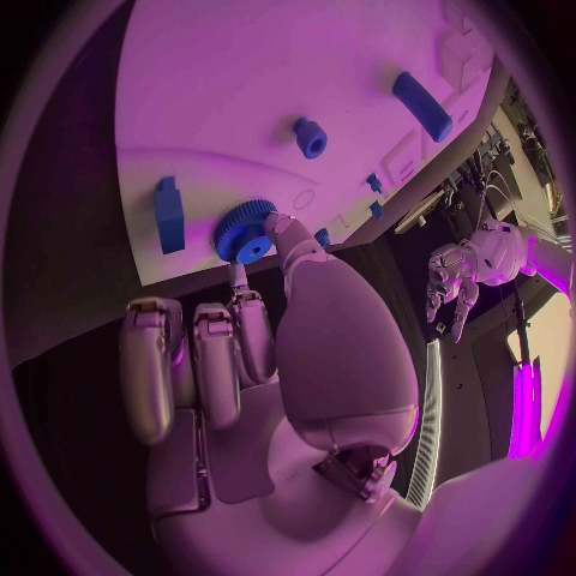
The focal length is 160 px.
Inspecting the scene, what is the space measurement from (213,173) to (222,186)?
1.2 cm

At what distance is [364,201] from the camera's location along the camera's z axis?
220mm

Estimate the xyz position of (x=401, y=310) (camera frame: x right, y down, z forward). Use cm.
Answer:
(141.1, 21.8, 163.1)

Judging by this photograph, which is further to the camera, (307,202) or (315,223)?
(315,223)

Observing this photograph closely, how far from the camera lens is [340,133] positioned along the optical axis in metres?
0.085

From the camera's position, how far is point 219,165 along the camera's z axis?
7.4 cm

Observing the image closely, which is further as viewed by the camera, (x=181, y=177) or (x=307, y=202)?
(x=307, y=202)

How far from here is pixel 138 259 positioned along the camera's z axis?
8.9 cm

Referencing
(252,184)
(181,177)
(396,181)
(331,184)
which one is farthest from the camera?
(396,181)

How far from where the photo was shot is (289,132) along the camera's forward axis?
0.068 meters

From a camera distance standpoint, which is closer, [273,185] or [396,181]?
[273,185]

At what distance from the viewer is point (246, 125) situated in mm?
56

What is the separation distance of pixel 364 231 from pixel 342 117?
39.1cm

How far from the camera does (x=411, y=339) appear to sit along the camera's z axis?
1541 mm

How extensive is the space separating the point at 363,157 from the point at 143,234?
186 millimetres

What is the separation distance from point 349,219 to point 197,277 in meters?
0.249

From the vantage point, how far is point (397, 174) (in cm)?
17.3

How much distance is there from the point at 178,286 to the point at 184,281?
0.033ft

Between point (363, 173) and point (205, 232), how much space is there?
0.167 m

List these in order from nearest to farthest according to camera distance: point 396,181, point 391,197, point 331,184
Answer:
point 331,184
point 396,181
point 391,197

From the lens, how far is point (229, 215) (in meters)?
0.108

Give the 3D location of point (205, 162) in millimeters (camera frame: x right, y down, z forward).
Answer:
(-40, -52, 68)

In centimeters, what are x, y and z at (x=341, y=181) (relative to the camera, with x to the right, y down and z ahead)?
(5.9, -8.7, 14.6)
